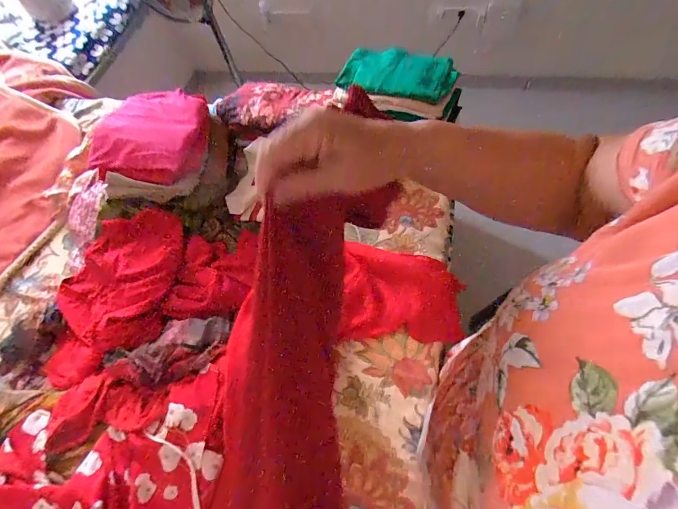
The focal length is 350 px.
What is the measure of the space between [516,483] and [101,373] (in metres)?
0.741

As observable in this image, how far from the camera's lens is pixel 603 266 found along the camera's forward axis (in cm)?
21.6

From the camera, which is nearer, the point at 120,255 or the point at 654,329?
the point at 654,329

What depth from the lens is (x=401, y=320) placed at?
0.732 meters

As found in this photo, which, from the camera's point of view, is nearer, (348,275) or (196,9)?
(348,275)

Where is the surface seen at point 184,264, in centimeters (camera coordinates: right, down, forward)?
(-32.9, 2.2, 75.1)

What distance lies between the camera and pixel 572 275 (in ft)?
0.762

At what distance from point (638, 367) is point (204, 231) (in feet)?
2.604

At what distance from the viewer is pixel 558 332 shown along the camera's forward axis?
0.217 m

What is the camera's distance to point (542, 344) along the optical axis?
0.730ft

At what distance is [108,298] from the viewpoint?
28.82 inches

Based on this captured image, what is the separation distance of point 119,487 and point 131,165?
2.020 feet

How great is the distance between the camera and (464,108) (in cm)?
87.8

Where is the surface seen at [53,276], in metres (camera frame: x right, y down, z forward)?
(-0.716, 0.054, 0.885)

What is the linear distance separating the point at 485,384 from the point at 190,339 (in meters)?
0.548

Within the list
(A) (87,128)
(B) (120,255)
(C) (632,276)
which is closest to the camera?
(C) (632,276)

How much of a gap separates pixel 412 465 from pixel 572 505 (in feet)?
1.644

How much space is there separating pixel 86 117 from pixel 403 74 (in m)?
0.987

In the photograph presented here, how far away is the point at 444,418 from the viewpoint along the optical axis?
354 mm

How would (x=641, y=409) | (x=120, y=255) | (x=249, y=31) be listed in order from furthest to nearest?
(x=249, y=31) > (x=120, y=255) > (x=641, y=409)

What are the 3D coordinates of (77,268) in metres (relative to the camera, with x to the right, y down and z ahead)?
(-0.598, 0.032, 0.807)

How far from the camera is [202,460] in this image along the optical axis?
1.873ft

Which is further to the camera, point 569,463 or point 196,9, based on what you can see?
point 196,9
